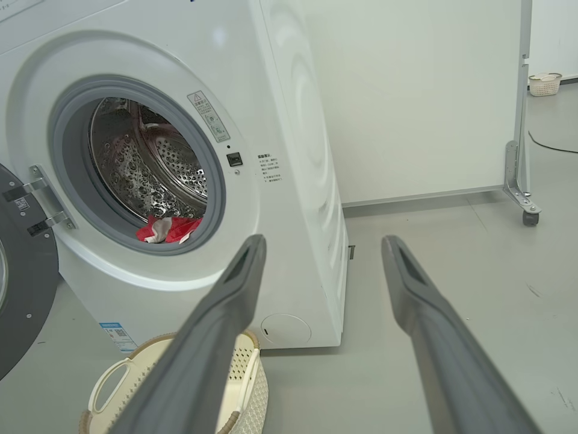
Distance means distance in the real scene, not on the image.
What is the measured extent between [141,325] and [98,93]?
487 millimetres

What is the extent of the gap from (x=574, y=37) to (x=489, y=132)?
7.190ft

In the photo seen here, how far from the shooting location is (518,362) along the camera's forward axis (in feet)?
1.588

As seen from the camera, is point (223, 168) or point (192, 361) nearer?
point (192, 361)

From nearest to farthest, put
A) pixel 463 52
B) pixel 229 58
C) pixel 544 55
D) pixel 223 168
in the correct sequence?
pixel 229 58
pixel 223 168
pixel 463 52
pixel 544 55

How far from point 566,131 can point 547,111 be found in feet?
1.575

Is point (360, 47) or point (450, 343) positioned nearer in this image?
point (450, 343)

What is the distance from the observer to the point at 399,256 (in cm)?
9.9

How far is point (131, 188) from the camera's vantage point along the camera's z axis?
639mm

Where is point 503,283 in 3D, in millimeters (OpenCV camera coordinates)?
(514, 158, 663)

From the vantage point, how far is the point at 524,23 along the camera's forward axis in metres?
0.746

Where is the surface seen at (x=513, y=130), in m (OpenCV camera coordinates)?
(0.683, -0.267, 0.867)

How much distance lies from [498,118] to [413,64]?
1.011ft

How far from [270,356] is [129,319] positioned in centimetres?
33.3

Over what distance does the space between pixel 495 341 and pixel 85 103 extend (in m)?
0.838

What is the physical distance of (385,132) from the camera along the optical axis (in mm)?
951

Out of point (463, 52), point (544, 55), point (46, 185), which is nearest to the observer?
point (46, 185)

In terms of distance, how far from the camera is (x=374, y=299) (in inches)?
28.94

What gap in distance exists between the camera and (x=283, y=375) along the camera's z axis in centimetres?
60.7

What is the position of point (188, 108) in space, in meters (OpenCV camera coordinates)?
(-0.148, -0.158, 0.453)

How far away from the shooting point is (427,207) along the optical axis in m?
1.096

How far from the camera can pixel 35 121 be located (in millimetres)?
512

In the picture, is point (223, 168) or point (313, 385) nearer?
point (223, 168)
